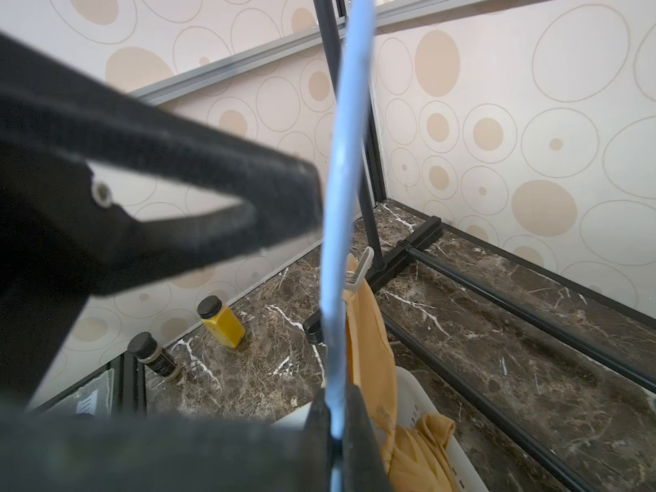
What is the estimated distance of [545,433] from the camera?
0.334 metres

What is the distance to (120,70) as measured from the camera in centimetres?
46.6

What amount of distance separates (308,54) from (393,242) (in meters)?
0.443

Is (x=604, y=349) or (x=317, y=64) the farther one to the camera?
(x=317, y=64)

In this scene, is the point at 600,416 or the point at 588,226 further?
the point at 588,226

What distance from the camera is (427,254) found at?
607 mm

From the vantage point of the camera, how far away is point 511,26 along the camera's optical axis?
1.266ft

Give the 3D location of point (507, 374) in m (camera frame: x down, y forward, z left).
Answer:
(0.175, 0.392, -0.262)

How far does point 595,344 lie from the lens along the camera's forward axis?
14.03 inches

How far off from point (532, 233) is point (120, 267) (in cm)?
62.9

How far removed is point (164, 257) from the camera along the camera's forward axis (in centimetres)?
7.8

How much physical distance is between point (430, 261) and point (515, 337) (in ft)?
0.606

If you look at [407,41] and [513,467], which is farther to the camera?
[407,41]

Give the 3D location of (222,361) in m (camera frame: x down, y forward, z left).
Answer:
(0.213, 0.555, 0.209)

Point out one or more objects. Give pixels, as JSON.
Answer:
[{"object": "blue wire hanger", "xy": [345, 170]}]

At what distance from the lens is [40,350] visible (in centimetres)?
7.2

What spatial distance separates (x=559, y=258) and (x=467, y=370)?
0.279 metres

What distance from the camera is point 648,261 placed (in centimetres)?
38.5
